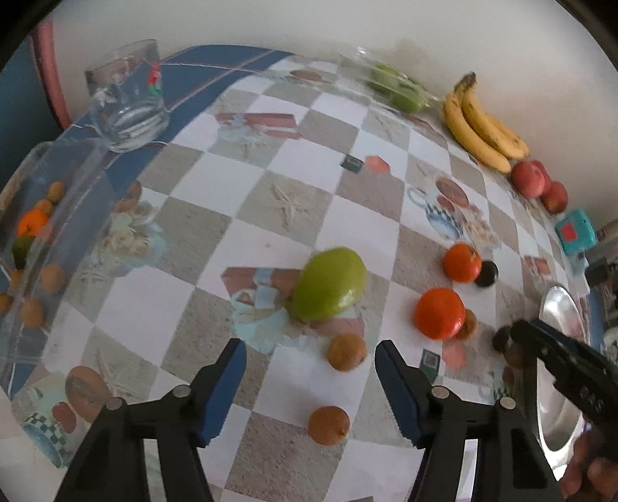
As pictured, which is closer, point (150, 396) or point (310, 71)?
point (150, 396)

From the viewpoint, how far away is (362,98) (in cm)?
33.4

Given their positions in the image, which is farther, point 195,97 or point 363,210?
point 195,97

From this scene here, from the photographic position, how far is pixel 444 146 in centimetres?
31.5

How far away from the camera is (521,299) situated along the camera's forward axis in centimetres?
21.7

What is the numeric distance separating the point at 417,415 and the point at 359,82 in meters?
0.487

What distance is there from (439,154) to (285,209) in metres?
0.249

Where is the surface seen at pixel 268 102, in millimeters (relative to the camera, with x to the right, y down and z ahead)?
(-51, -190, 271)

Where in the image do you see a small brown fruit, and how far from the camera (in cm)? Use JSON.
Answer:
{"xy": [346, 351], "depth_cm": 13.9}

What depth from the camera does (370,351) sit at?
0.160 m

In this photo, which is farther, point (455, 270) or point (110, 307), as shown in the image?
point (455, 270)

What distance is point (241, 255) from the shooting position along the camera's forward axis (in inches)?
6.93

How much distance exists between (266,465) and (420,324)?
0.477ft

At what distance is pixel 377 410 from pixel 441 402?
4.04 inches

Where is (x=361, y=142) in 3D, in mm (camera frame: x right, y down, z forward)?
(61, -128, 267)

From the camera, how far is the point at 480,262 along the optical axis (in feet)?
0.605

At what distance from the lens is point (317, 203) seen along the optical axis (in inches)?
8.35

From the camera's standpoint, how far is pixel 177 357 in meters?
0.134
